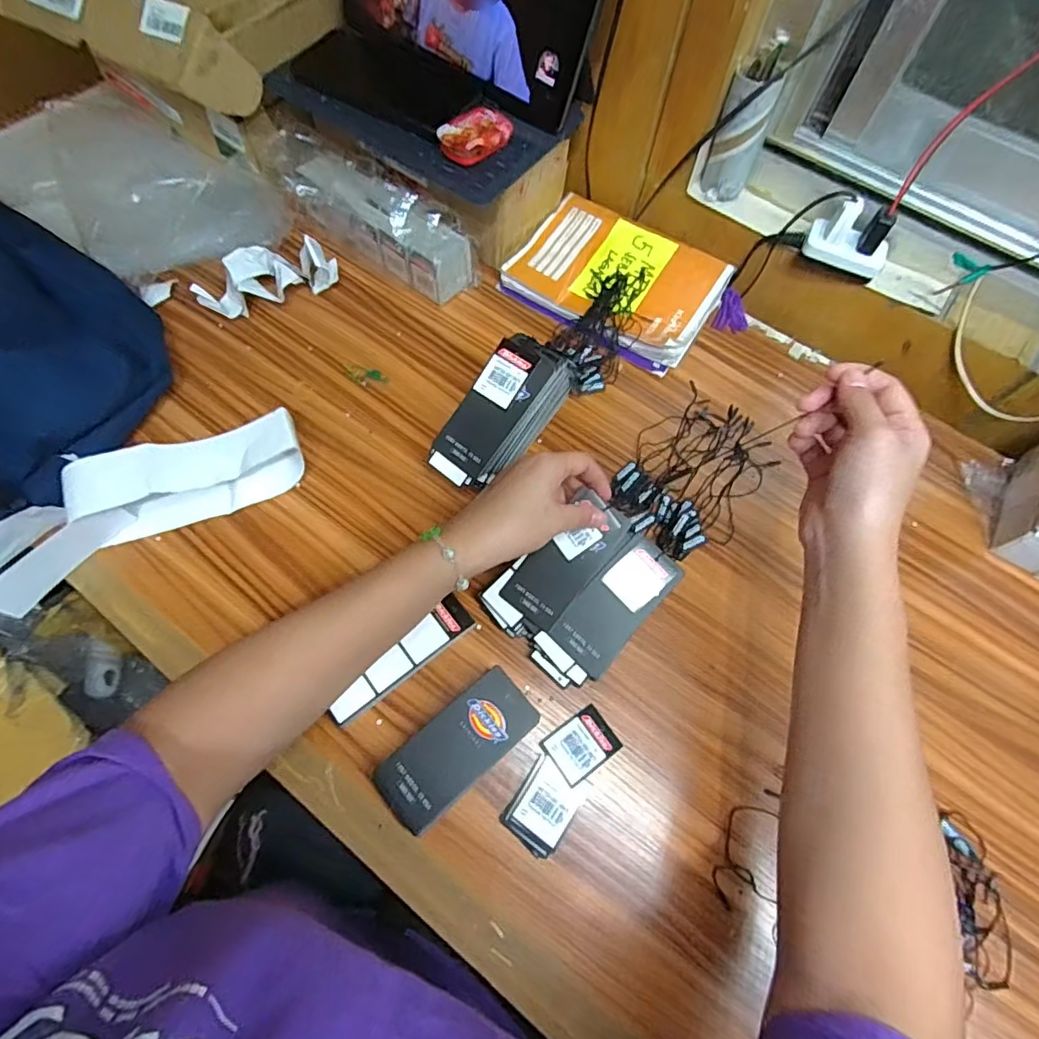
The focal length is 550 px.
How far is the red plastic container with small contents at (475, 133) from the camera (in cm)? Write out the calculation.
Endpoints: (443, 155), (506, 116)
True span ≈ 6.7 cm
Span in pixels = √((506 - 443)² + (155 - 116)²) = 74 px
Depth = focal length × true span / span in pixels = 550 × 6.7 / 74 = 49.8 cm
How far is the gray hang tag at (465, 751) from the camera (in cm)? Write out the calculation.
Endpoints: (389, 809), (519, 689)
True span ≈ 12.5 cm
Span in pixels = √((519 - 389)² + (809 - 689)²) = 177 px
Depth = focal length × true span / span in pixels = 550 × 12.5 / 177 = 38.8 cm
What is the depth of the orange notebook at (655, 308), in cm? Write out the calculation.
Endpoints: (533, 234), (703, 326)
True span ≈ 20.4 cm
Span in pixels = √((703 - 533)² + (326 - 234)²) = 193 px
Depth = focal length × true span / span in pixels = 550 × 20.4 / 193 = 58.1 cm
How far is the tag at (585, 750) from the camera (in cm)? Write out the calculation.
Endpoints: (555, 766), (607, 725)
True span ≈ 4.8 cm
Span in pixels = √((607 - 555)² + (766 - 725)²) = 66 px
Depth = focal length × true span / span in pixels = 550 × 4.8 / 66 = 40.0 cm
